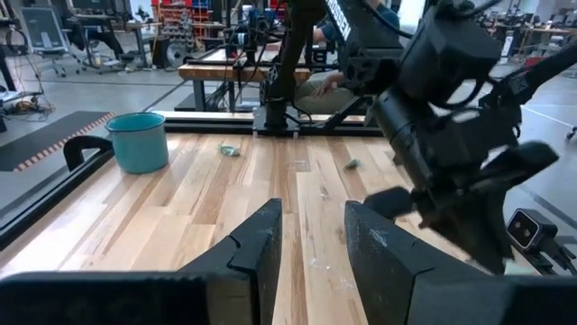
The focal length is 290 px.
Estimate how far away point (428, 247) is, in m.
0.070
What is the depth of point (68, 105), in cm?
359.2
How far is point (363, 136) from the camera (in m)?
0.802
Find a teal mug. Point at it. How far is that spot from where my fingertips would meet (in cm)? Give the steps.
Where the fingertips would meet: at (317, 216), depth ≈ 11.0 cm
Teal mug: at (132, 150), depth ≈ 55.9 cm
Forward = object depth - fingertip depth = 55.9 - 11.0 = 44.9 cm
Right of the fingertips ≈ -31.3 cm
Down from the fingertips ≈ -4.8 cm
Straight-line distance = sqrt(forward^2 + right^2 + down^2) = sqrt(44.9^2 + (-31.3)^2 + (-4.8)^2) = 54.9 cm
